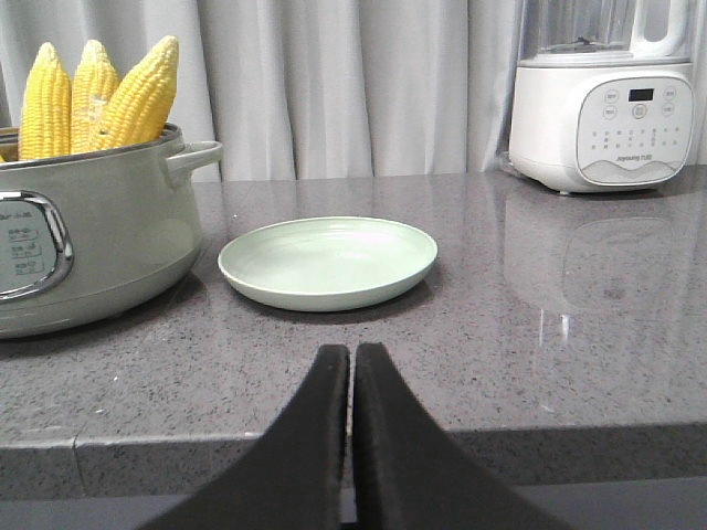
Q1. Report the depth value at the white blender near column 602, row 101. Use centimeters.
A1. 66.2 cm

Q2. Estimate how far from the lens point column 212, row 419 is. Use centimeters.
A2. 31.9 cm

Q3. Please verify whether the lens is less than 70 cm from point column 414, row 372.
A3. yes

